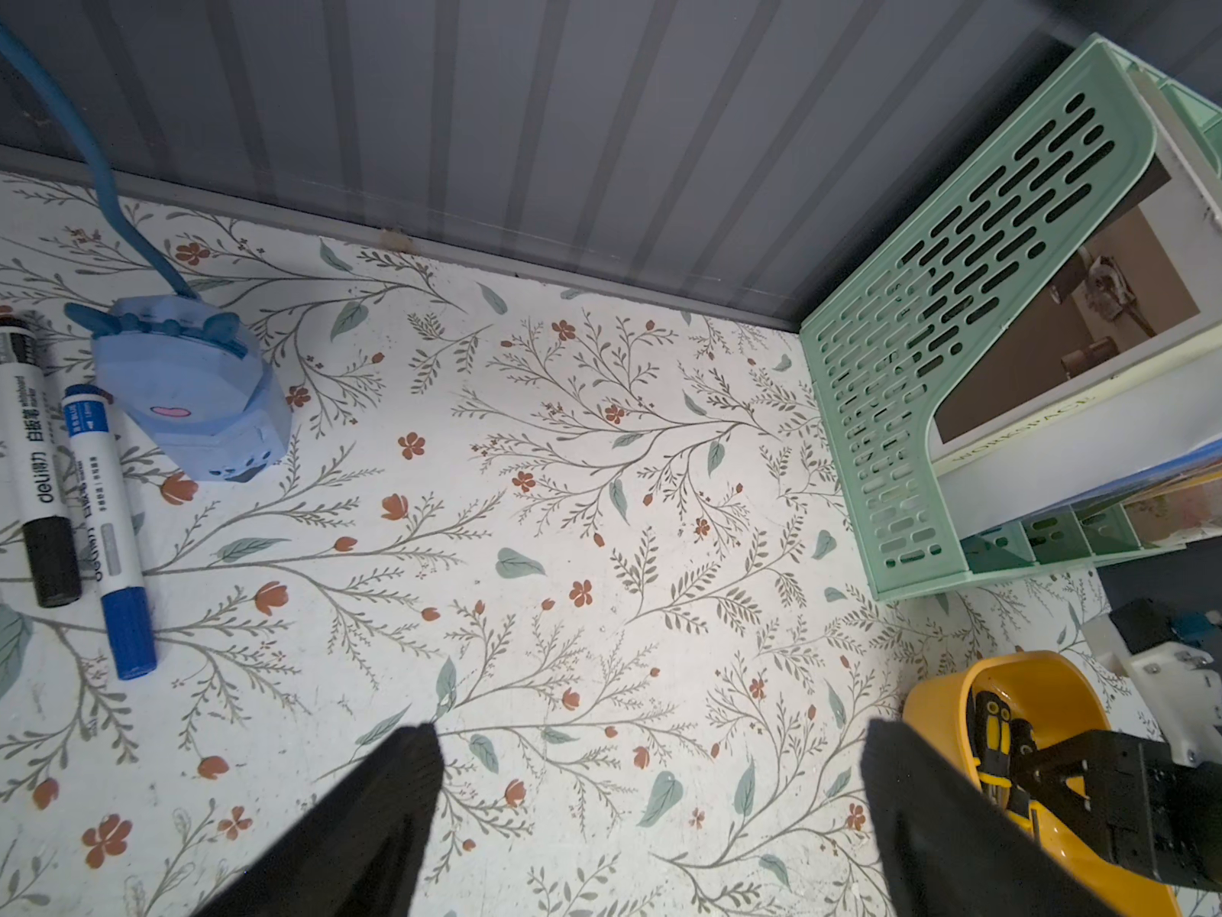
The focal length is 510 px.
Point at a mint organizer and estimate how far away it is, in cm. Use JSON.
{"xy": [928, 303], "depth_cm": 38.4}
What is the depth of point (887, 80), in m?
0.328
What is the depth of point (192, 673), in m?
0.248
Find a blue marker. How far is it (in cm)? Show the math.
Position in the image: (92, 444)
Edges: (81, 384), (138, 676)
Size in pixels = sqrt((138 - 81)^2 + (676 - 384)^2) = 298 px
Real size ≈ 14.0 cm
Distance from the camera = focal length * real size / size in pixels = 510 * 14.0 / 298 = 24.0 cm
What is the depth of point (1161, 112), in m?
0.277
